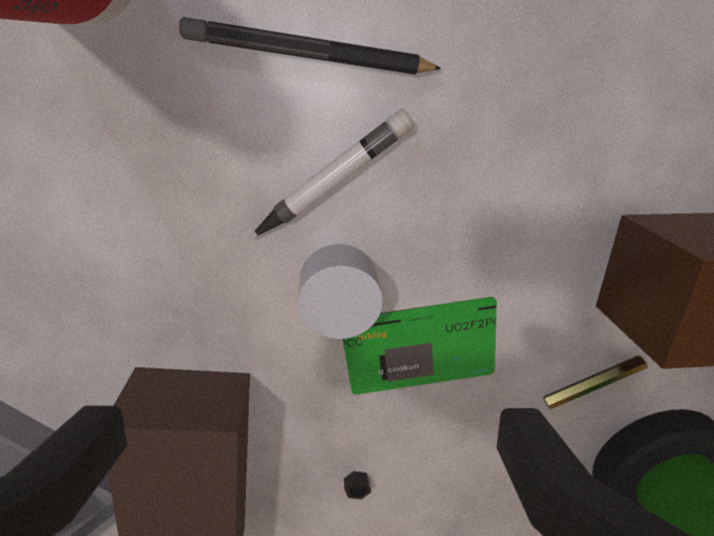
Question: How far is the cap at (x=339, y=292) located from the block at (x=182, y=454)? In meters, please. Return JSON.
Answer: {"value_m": 0.111}

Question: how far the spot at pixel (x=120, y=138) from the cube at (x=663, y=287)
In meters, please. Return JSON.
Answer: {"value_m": 0.246}

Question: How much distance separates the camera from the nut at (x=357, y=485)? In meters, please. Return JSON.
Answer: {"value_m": 0.298}

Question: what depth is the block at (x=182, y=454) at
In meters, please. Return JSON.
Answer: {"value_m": 0.215}

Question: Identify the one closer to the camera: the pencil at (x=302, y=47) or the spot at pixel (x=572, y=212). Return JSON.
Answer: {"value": "pencil at (x=302, y=47)"}

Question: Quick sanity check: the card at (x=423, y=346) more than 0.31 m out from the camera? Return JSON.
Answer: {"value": false}

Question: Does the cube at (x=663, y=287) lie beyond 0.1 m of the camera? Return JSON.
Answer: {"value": true}

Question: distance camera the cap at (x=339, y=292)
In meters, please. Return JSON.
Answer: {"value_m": 0.202}

